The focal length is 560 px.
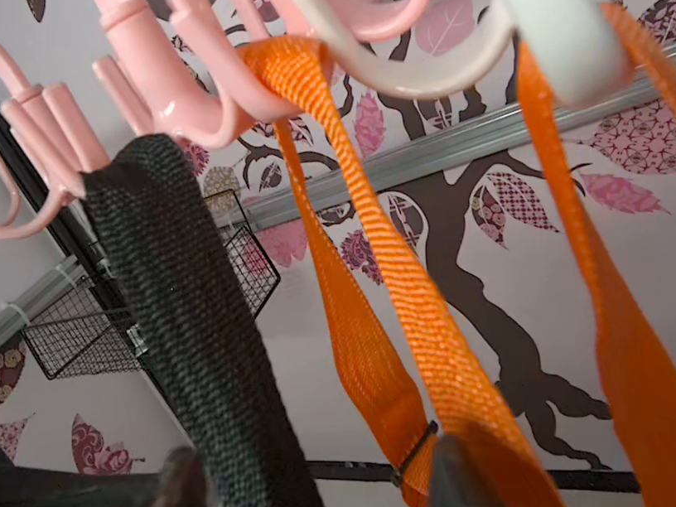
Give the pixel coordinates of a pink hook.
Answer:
(52, 118)

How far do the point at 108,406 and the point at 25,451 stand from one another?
134 millimetres

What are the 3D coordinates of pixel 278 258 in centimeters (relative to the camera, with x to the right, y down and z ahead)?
(-8.4, 0.1, 77.3)

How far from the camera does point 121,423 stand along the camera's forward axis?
0.95 meters

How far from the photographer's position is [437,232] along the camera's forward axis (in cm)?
65.7

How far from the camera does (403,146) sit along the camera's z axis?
0.60 meters

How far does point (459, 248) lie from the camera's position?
0.66m

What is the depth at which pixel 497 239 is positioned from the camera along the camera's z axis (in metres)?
0.63

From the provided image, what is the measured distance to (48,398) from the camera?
2.813ft

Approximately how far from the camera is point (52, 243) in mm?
891

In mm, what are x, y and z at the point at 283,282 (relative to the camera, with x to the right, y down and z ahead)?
(-78, 32, 792)

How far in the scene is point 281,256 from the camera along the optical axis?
2.517 ft

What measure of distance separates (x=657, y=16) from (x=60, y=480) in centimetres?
51.3
